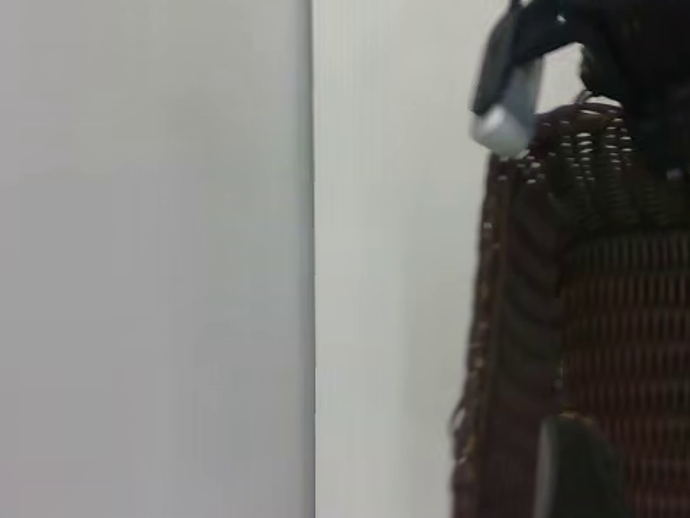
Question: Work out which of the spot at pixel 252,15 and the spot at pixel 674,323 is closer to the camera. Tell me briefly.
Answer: It's the spot at pixel 674,323.

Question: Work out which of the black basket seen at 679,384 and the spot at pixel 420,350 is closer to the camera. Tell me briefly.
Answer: It's the black basket seen at 679,384.

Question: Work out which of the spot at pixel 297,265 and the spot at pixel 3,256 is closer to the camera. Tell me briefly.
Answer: It's the spot at pixel 3,256.

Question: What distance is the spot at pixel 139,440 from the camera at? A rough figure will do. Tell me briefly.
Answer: About 689 mm from the camera.

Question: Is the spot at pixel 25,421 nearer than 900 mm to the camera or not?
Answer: yep

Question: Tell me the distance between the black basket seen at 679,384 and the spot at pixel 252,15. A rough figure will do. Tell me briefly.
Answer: It comes to 522 mm.

